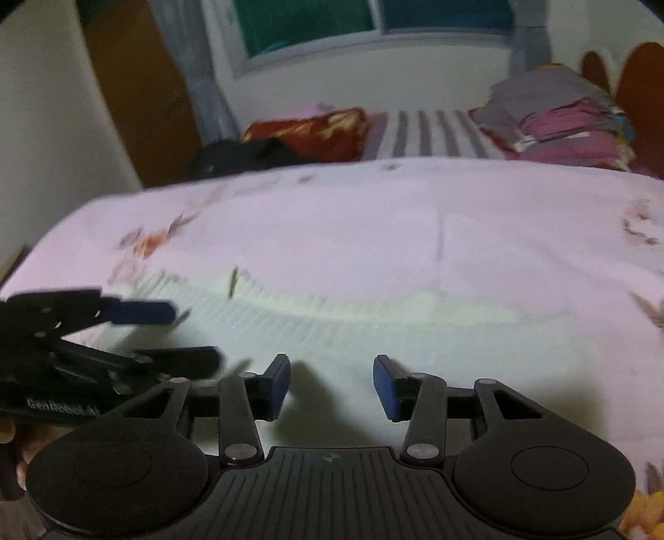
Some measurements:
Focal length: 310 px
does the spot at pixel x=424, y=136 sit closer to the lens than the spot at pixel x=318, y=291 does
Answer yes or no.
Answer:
no
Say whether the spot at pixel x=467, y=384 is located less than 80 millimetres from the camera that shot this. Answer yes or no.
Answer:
no
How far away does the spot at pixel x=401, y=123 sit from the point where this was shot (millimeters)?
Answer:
roughly 1269 millimetres
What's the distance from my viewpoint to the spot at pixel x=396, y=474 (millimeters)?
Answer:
roughly 50 millimetres
